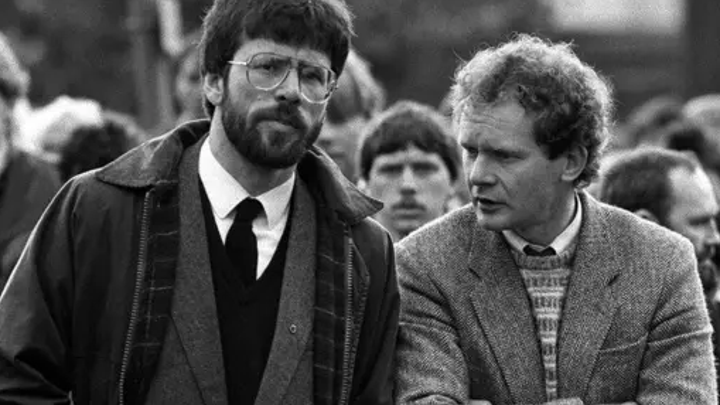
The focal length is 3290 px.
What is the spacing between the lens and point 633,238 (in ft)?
30.2

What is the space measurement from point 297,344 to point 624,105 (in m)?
40.0

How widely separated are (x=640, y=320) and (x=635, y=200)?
7.85 ft

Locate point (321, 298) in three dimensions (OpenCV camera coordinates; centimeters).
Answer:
(-10, 25, 874)

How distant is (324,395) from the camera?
340 inches

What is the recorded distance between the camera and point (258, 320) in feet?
28.3

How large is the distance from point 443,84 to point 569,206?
105ft

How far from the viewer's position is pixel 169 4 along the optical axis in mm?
20546

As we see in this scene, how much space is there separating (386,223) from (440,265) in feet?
10.8

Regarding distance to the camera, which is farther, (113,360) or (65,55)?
(65,55)

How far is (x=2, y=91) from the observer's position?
1398 centimetres

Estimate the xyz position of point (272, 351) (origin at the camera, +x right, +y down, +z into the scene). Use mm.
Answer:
(-227, 387, 8513)

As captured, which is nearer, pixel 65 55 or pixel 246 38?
pixel 246 38

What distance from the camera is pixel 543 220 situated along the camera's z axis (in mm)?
9135

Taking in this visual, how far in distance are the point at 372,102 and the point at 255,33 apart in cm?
601

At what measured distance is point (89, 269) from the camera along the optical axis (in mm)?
8485

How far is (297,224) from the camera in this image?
8.88 meters

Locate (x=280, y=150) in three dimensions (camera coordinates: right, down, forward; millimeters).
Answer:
(-207, -135, 8589)

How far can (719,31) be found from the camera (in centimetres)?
3531

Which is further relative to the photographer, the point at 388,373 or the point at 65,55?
the point at 65,55

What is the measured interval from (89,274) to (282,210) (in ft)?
2.20
